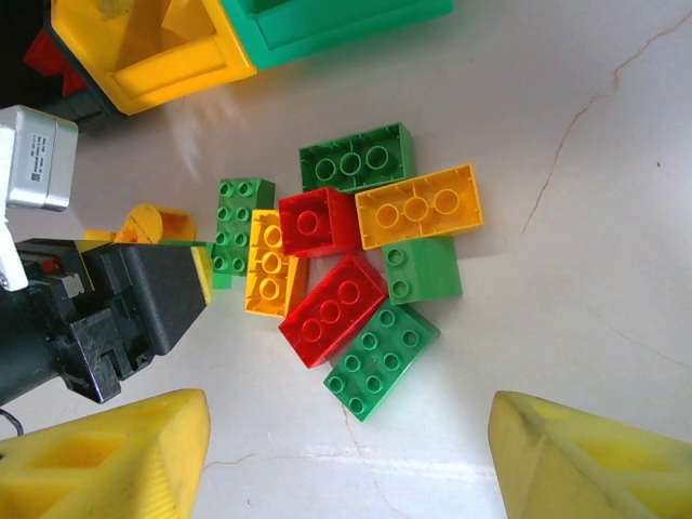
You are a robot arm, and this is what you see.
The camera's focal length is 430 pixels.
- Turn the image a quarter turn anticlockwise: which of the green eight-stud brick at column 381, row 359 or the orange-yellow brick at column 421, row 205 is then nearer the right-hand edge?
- The green eight-stud brick
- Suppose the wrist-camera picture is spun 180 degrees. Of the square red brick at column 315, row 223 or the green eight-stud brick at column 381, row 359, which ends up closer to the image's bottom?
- The square red brick
